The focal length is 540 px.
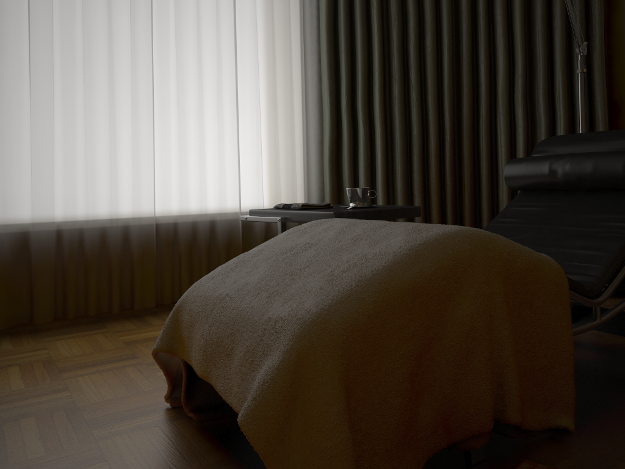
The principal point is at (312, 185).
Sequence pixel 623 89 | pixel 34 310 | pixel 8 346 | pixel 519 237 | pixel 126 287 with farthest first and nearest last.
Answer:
pixel 623 89 > pixel 126 287 > pixel 34 310 > pixel 8 346 > pixel 519 237

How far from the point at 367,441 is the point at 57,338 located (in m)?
1.71

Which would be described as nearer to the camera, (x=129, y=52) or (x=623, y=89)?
(x=129, y=52)

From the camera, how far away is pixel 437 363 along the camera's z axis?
1.11 metres

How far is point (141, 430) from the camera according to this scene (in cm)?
137

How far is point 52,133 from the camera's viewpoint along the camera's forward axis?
94.6 inches

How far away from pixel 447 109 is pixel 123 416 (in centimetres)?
223

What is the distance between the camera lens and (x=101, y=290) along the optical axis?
8.28ft

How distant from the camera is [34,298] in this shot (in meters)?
2.35

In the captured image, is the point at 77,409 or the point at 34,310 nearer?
the point at 77,409

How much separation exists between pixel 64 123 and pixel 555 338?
2.15 metres

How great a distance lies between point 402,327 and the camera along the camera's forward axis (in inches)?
41.8

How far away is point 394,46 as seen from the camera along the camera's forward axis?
3002mm

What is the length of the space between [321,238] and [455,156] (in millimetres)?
1868

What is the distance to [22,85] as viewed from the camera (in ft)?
7.77

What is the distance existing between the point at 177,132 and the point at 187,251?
0.60 meters

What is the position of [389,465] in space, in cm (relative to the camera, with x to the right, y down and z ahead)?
(15, 54, 104)

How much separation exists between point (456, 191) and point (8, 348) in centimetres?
231

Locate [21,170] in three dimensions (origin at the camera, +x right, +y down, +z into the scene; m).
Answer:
(-1.27, -0.07, 2.36)

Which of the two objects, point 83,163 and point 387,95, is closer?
point 83,163

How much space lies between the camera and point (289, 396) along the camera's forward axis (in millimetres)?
938

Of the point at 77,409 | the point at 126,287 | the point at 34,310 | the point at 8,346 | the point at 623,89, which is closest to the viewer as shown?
the point at 77,409

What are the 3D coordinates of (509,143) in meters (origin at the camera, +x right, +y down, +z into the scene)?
(1.07, -0.23, 2.94)
